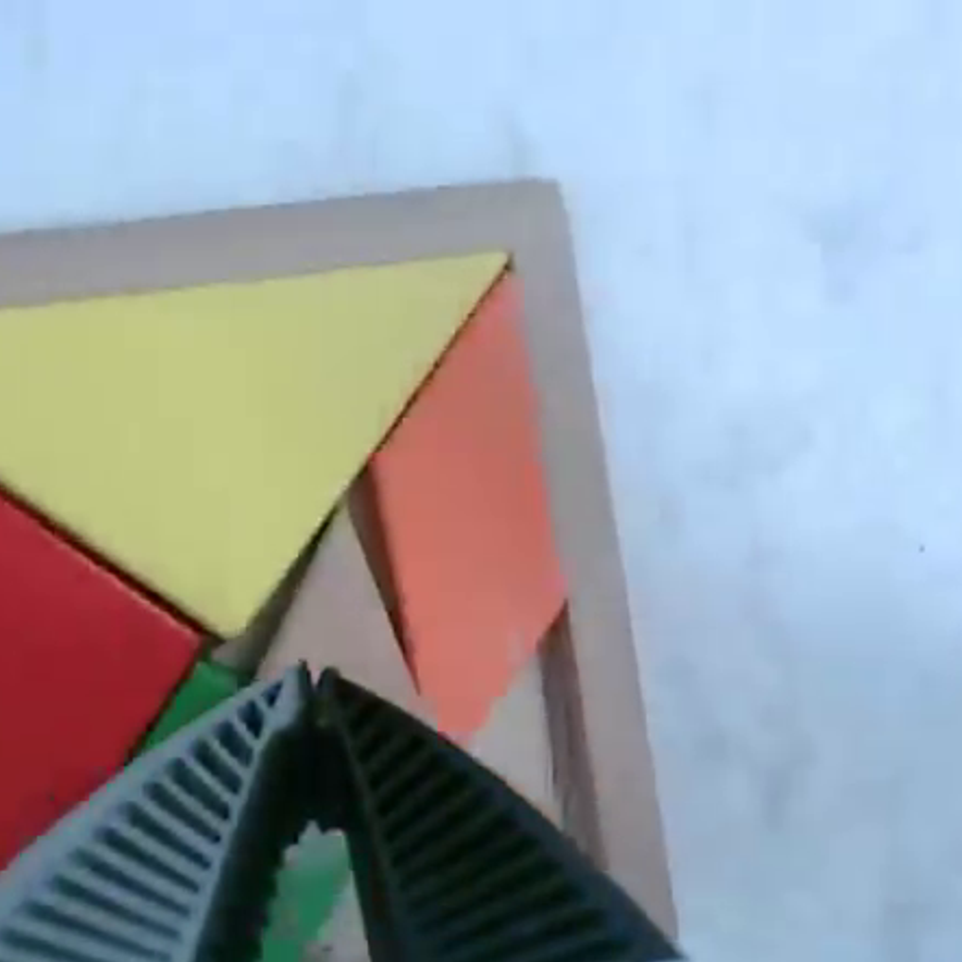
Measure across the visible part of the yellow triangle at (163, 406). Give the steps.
Physical span ≈ 4.5 cm
Edges: (150, 290), (187, 614)
Apparent span = √((187 − 150)² + (614 − 290)²) = 326 px
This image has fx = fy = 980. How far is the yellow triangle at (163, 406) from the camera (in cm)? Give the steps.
Distance = focal length × physical span ÷ apparent span = 980 × 4.5 ÷ 326 = 13.5 cm
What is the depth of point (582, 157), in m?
0.155
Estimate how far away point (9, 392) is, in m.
0.132
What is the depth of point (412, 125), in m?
0.151
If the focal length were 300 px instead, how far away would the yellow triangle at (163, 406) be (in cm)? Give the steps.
Distance = focal length × physical span ÷ apparent span = 300 × 4.5 ÷ 326 = 4.1 cm
